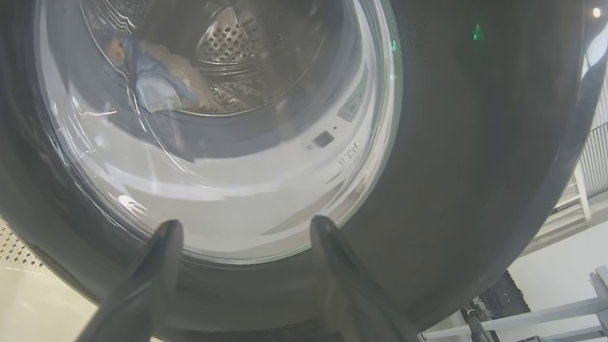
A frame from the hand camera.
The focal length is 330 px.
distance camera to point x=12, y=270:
449 millimetres
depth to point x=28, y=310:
439 millimetres
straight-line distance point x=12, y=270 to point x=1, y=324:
87 millimetres
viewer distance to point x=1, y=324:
399 millimetres
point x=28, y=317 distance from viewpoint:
433 millimetres
